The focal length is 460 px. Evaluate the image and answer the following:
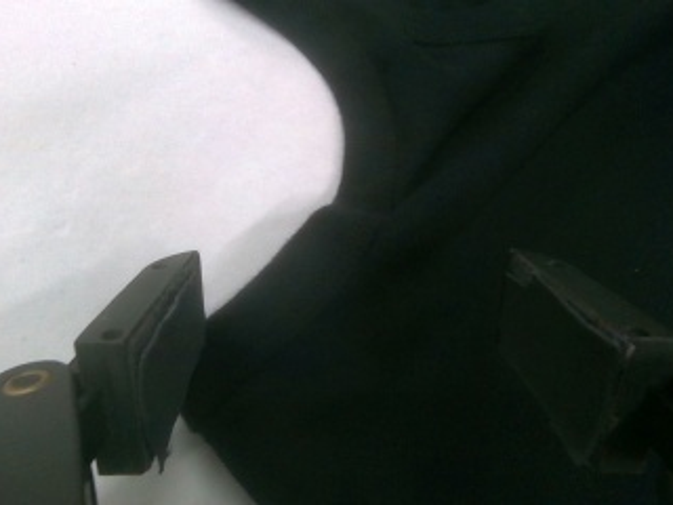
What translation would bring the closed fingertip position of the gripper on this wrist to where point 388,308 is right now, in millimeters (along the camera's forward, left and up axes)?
(12, -12, -8)

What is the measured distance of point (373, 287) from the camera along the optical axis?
126 mm

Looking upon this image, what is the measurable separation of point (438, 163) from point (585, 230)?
58mm

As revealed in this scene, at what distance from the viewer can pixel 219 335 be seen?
10.5 cm

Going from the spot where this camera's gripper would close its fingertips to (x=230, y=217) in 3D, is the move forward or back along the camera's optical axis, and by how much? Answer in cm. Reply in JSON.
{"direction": "forward", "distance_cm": 2.1}

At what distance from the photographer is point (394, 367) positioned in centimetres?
11.8

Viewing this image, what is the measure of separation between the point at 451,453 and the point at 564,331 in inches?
1.88

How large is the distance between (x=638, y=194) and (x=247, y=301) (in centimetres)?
15.7

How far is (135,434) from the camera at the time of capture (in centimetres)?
6.7

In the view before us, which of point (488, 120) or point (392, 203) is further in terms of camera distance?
point (488, 120)

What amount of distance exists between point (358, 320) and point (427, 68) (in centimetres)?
10.3

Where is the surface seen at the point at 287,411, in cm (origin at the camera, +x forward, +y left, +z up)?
(10.3, 1.1, -3.6)

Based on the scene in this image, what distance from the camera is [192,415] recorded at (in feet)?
0.316

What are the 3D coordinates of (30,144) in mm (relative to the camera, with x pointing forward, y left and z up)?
(126, 89, 31)

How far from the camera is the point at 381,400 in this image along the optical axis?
4.41 inches

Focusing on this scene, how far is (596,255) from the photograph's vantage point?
0.164 meters

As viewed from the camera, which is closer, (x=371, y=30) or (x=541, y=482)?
(x=541, y=482)

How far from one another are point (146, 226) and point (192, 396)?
5.4 cm

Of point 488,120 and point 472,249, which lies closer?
point 472,249

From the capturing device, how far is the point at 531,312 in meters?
0.092

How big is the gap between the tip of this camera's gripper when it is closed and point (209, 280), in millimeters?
37

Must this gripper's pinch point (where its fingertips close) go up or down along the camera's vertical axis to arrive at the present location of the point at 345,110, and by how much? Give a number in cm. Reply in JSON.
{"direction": "up", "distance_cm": 5.7}

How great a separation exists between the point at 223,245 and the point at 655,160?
0.172 meters

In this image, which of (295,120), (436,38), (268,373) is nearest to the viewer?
(268,373)

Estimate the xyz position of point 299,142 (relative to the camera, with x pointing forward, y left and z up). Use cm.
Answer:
(15.2, 1.2, 3.7)

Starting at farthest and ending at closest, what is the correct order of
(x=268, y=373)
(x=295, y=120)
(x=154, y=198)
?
1. (x=295, y=120)
2. (x=154, y=198)
3. (x=268, y=373)

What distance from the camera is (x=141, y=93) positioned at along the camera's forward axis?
0.142 m
